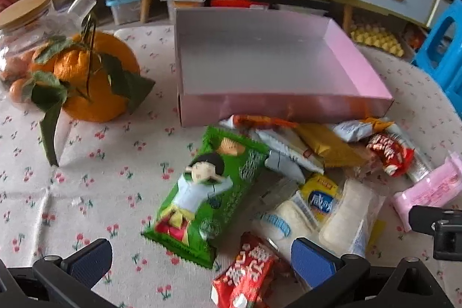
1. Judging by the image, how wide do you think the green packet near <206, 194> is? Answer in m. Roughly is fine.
0.05 metres.
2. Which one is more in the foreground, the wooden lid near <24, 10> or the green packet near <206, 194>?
The green packet.
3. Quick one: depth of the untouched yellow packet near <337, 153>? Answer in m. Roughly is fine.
0.22 metres.
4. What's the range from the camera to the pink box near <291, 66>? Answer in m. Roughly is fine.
0.35 metres.
